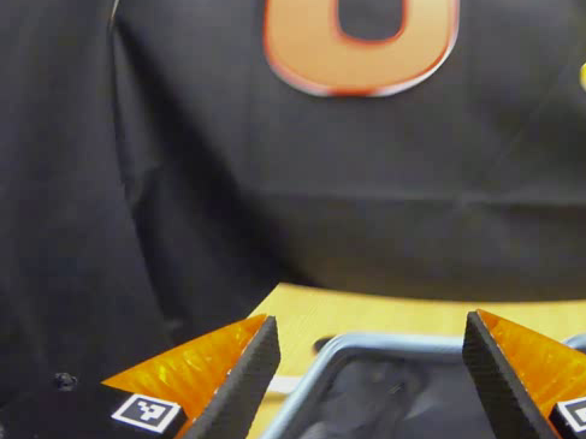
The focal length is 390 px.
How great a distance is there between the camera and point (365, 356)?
0.365 meters

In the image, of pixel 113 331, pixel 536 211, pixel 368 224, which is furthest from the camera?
pixel 113 331

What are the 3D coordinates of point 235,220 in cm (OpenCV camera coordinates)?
(-9.0, 0.4, 59.1)

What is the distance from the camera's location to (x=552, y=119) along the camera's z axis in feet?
1.221

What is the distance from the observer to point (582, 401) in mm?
61

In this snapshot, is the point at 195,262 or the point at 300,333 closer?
the point at 300,333

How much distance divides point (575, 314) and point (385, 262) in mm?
295

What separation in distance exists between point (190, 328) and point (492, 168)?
612 mm

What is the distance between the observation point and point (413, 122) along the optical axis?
44.2 cm

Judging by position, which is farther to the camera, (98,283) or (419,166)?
(98,283)

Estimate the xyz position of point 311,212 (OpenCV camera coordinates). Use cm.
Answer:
(2.5, -1.1, 53.8)

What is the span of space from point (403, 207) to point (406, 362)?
0.757 ft

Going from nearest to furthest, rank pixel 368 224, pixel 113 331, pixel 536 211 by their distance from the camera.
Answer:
pixel 536 211
pixel 368 224
pixel 113 331

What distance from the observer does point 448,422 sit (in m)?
0.271

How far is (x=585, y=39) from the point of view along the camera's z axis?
316 millimetres

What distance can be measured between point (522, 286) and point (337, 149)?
34.0cm

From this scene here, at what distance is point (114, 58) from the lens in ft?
1.745

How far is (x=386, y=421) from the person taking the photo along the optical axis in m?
0.284

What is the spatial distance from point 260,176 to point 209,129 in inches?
4.27

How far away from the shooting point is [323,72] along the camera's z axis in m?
0.464

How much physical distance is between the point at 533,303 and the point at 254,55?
571mm

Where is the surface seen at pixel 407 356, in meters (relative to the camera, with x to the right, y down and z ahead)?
(0.105, 0.160, 0.352)

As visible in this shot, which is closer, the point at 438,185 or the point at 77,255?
the point at 438,185
